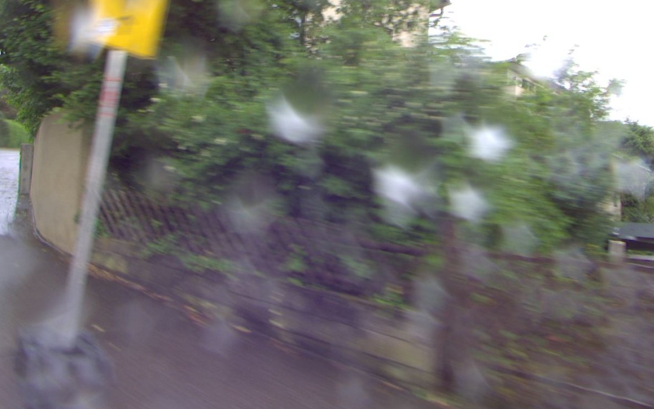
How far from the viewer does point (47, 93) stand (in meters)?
7.43

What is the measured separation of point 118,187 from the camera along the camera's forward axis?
7357mm

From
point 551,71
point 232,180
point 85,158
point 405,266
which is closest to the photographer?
point 405,266

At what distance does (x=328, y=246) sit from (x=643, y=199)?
17423mm

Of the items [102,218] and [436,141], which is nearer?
[436,141]

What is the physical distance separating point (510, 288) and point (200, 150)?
12.1 feet

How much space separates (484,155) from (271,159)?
2039 millimetres

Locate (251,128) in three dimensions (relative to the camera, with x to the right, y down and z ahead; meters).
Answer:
(-0.76, -0.74, 5.42)

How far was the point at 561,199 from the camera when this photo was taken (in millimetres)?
7159

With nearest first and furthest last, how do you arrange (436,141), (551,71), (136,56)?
(136,56) → (436,141) → (551,71)

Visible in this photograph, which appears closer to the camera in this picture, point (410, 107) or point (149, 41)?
point (149, 41)

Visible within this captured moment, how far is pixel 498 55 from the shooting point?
489cm

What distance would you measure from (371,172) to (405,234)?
62cm

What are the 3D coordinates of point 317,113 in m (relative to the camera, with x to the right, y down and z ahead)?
(-0.08, -0.79, 4.83)

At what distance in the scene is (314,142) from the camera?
5.21m

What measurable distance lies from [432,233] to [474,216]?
395 mm

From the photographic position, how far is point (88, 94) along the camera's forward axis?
645cm

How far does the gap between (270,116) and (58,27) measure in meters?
2.98

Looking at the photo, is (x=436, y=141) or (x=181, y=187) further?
(x=181, y=187)

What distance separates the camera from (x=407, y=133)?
4766 mm

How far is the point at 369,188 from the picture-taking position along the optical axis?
524 centimetres

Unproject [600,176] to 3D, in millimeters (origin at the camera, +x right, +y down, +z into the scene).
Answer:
(3768, -367, 7359)

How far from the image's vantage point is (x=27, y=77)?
781cm
